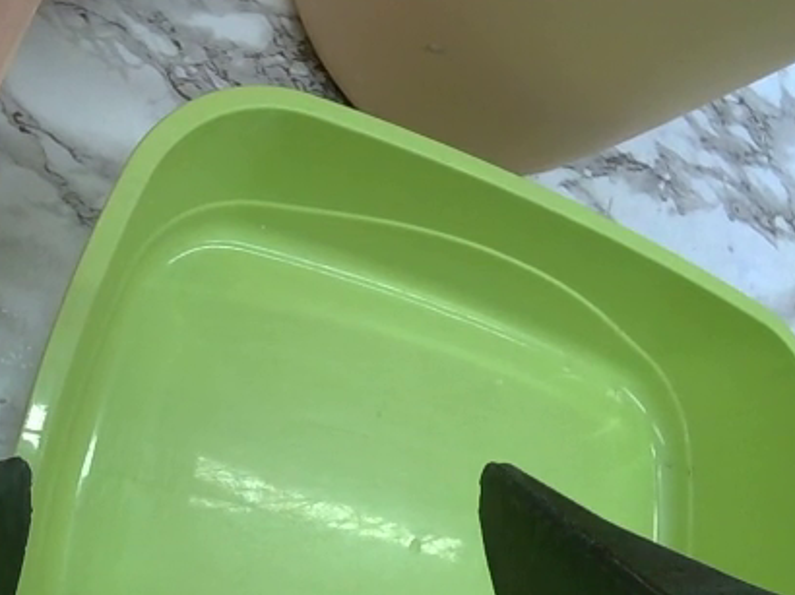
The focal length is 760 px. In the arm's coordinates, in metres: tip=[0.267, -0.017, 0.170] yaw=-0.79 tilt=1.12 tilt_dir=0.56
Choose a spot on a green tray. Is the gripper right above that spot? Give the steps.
Green tray: at (326, 314)
Where the gripper would land: (99, 505)
Gap right in the picture ≈ 0.096 m
Gap up in the picture ≈ 0.086 m
Picture right, in the arm's axes = (cos(yaw), sin(yaw)) = (cos(-0.79), sin(-0.79)) = (0.704, -0.710)
Picture up, in the arm's axes = (-sin(yaw), cos(yaw)) = (0.710, 0.704)
Move = gap right · picture right + gap up · picture up = 0.096 · (0.704, -0.710) + 0.086 · (0.710, 0.704) = (0.129, -0.008) m
New position = tip + move = (0.267, -0.017) + (0.129, -0.008) = (0.396, -0.025) m
Length of the move = √(0.129² + (-0.008)²) = 0.129 m
Lined up (within 0.02 m)? 0.129 ≥ 0.02, so no
